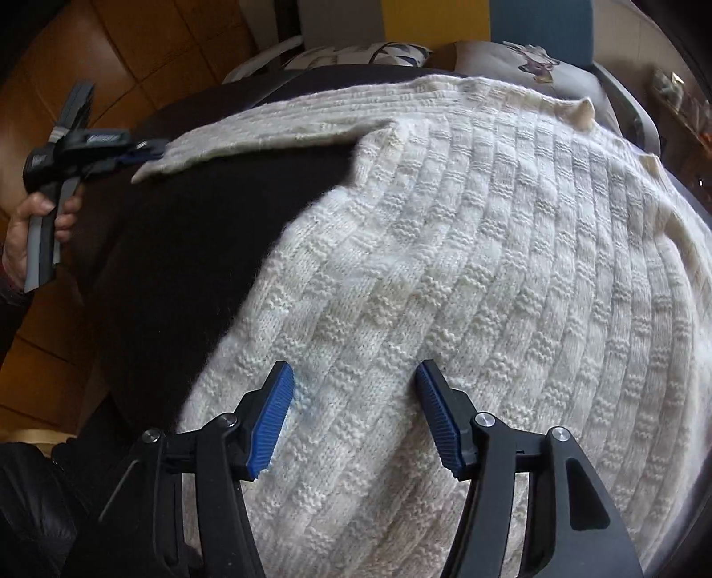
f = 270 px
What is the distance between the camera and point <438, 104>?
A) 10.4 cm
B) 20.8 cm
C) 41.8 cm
B) 20.8 cm
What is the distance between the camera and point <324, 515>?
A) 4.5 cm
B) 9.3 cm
B) 9.3 cm
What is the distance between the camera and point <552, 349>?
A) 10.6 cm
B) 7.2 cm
A) 10.6 cm
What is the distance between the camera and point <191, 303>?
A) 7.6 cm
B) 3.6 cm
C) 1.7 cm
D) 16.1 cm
D) 16.1 cm
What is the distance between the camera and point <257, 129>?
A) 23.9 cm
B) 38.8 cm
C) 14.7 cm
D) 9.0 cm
A) 23.9 cm
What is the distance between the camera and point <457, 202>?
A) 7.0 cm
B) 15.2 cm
B) 15.2 cm
